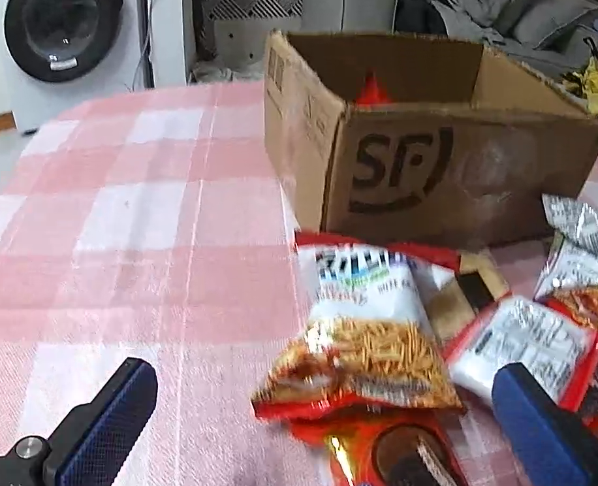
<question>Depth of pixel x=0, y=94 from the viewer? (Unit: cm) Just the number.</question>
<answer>167.9</answer>
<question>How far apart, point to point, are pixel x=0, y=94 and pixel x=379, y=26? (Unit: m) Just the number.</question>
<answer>2.009</answer>
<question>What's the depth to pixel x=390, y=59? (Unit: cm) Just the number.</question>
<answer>40.4</answer>
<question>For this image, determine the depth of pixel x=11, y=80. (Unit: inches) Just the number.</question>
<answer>60.3</answer>
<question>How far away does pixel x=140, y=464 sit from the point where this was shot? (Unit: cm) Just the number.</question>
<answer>19.9</answer>
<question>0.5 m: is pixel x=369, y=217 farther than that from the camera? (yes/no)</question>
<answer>no</answer>
